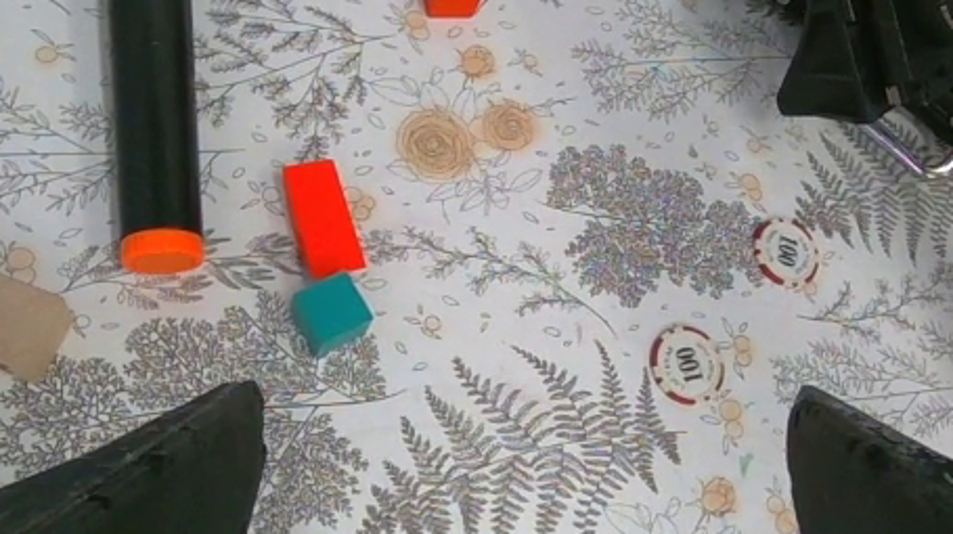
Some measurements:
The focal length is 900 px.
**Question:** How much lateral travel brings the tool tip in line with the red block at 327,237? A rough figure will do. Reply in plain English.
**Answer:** My estimate is 89 millimeters left.

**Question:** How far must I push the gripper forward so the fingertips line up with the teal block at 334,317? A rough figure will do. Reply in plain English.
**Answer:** About 154 millimeters along the axis.

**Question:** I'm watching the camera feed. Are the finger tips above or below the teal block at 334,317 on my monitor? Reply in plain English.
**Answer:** In the picture, the finger tips are below the teal block at 334,317.

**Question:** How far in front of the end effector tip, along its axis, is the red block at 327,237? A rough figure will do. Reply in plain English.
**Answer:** Around 193 millimeters to go.

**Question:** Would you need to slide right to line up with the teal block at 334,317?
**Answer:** No.

